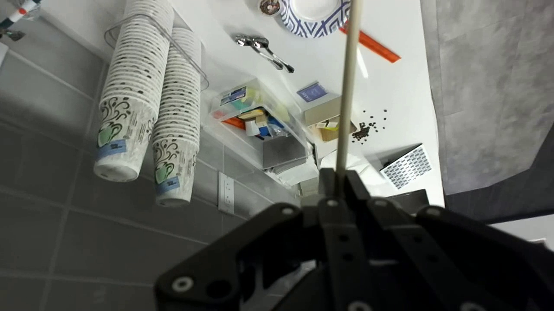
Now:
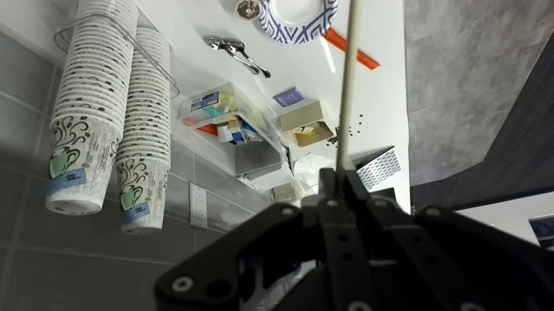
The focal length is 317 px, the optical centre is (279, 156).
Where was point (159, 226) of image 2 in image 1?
[188, 199]
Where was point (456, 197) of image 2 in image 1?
[501, 207]
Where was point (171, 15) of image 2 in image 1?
[202, 15]
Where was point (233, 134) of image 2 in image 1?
[260, 128]
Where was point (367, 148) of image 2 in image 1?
[394, 145]
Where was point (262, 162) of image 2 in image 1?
[287, 156]
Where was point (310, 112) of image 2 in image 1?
[333, 106]
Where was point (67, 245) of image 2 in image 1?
[110, 212]
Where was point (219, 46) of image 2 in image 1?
[245, 43]
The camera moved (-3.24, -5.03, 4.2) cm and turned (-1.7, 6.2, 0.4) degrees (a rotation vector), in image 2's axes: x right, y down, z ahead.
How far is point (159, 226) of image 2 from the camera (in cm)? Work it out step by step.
Match in image 1: (188, 199)
Lens distortion: small
Without the rotation = (188, 199) rotated by (1.7, -6.2, -0.4) degrees = (150, 192)
Parallax in y = 192 − 226 = -34 px
Pixels from centre = 192 − 156 = 36 px
Depth = (focal length × move down − pixels from centre × move ahead) ÷ parallax = (317 × (-5.03) − 36 × 4.2) ÷ (-34) = (-1594.51 − 151.2) ÷ (-34) = -1745.71 ÷ (-34) = 51.3 cm
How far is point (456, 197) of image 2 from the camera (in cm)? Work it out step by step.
Match in image 1: (501, 207)
Lens distortion: small
Without the rotation = (501, 207) rotated by (1.7, -6.2, -0.4) degrees = (453, 193)
Parallax in y = 193 − 197 = -4 px, too small to triangulate
Estimated depth ≈ 492.5 cm
